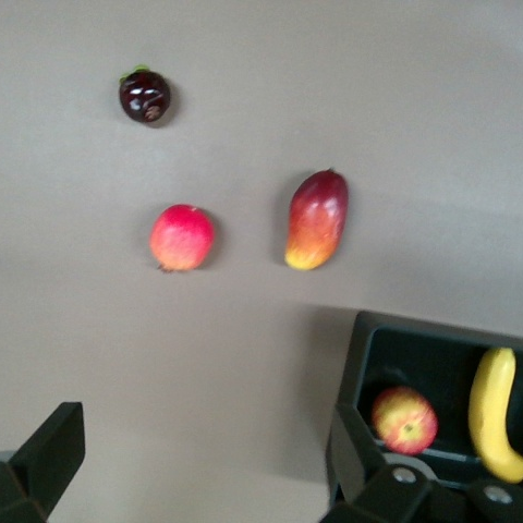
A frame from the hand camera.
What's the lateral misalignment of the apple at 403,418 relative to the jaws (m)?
Right 0.212 metres

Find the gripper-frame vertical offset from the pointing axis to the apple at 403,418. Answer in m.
Down 0.149 metres

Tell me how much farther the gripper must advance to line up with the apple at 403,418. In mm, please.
326 millimetres

